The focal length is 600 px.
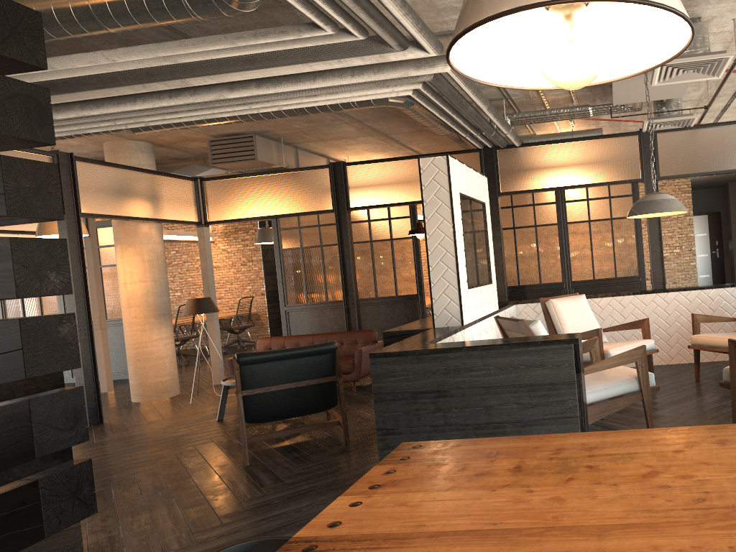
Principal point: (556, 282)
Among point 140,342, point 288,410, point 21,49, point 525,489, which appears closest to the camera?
point 525,489

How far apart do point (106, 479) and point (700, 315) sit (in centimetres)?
488

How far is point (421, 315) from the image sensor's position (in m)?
8.71

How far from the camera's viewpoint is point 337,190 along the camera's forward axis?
7683 mm

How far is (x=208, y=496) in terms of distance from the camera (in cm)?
366

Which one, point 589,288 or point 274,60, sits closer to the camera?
point 274,60

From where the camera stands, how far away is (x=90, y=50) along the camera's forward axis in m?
4.43

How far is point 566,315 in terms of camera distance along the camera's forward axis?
572 cm

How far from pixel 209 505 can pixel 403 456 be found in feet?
8.86

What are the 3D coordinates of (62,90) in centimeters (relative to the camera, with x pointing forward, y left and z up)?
(411, 341, 132)

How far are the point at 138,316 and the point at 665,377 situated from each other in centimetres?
618

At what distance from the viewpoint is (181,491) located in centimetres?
378

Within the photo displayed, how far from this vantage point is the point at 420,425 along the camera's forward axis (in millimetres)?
3337

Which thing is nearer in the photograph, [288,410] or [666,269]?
[288,410]

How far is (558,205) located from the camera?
332 inches

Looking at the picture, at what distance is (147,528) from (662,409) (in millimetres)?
3425

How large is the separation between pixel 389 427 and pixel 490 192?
15.0 ft

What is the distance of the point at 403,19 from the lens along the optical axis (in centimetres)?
341

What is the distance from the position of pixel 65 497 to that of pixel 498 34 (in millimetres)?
3432

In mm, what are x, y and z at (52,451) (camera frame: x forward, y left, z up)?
(2936, 2480, -830)

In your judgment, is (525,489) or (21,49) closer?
(525,489)

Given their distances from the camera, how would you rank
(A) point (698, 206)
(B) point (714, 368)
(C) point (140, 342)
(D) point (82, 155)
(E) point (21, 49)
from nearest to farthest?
(E) point (21, 49), (B) point (714, 368), (C) point (140, 342), (D) point (82, 155), (A) point (698, 206)

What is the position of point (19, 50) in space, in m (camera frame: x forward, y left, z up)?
(2.93, 2.64, 1.13)
